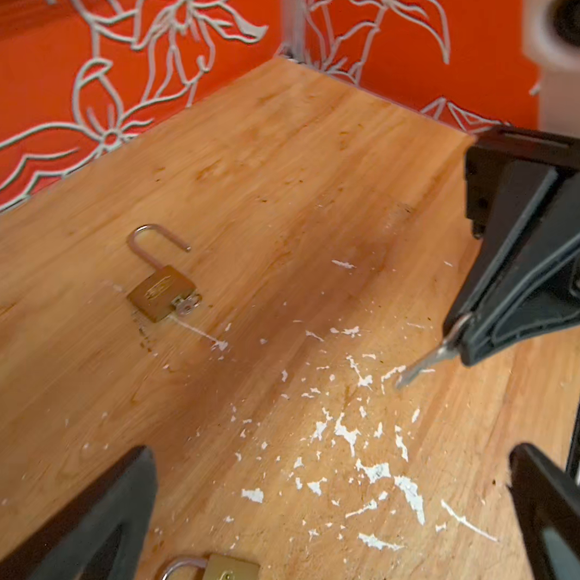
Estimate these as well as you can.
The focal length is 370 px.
(1) If the hand keeps moving straight where it points, how far until the fingertips are level with the thin silver key at (447, 351)? Use cm.
Solution: Approx. 5 centimeters
(2) Relative to my fingertips, how far to the side is the thin silver key at (447, 351)? Use cm.
Solution: 5 centimeters right
(3) Would the gripper still be short of the brass padlock at (164, 295) after advancing 15 centimeters in the direction it points?
Solution: Yep
(4) Looking at the image, how far left or right of the fingertips is the brass padlock at (164, 295)? Use cm.
Solution: 18 centimeters left
